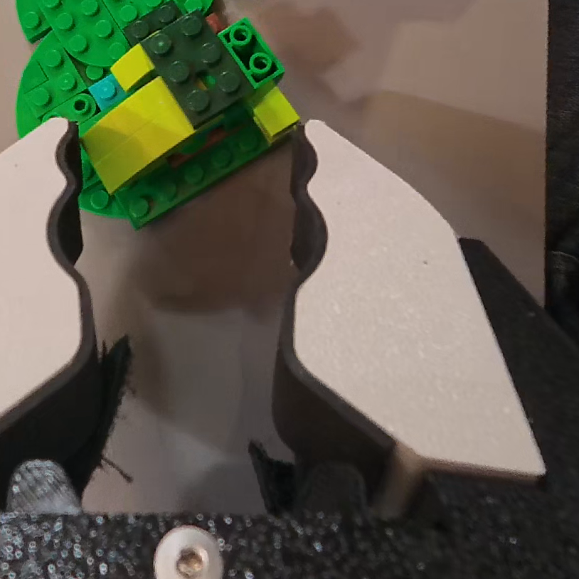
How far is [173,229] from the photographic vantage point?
0.15 m

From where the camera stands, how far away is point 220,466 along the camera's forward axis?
146mm

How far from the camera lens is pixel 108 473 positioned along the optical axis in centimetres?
14.4

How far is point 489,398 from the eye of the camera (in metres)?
0.08

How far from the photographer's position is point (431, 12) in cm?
15.4

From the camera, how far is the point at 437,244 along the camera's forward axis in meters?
0.10

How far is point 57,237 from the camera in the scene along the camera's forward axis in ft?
0.29

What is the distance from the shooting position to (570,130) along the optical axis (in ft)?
0.92
